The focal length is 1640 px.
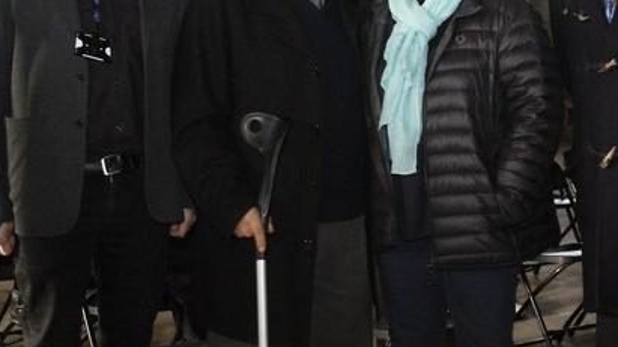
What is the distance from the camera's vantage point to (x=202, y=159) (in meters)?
3.51

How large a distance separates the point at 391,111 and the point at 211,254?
522 mm

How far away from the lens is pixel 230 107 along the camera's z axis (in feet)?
11.8

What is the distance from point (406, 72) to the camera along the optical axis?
3.71 metres

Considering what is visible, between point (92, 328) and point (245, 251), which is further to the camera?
point (92, 328)

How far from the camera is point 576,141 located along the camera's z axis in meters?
3.83

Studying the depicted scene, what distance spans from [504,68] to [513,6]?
0.50 feet

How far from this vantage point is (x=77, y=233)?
3692 mm

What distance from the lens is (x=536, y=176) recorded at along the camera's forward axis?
3718mm

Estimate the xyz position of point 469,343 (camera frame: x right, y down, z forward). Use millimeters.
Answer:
(368, 389, 3773)

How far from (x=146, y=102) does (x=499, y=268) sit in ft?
2.90

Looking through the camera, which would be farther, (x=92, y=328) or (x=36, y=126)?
(x=92, y=328)

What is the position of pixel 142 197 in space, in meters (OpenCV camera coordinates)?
(-0.38, 0.05, 3.72)

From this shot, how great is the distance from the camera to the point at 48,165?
3.63 metres

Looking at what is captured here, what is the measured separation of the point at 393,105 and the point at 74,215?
76 cm

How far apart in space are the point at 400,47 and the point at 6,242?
988 millimetres

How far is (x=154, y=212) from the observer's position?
12.2 feet

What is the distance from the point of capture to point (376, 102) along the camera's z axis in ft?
12.2

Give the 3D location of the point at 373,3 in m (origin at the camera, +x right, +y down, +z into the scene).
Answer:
(0.15, -0.40, 3.81)

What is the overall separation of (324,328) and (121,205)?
53 cm
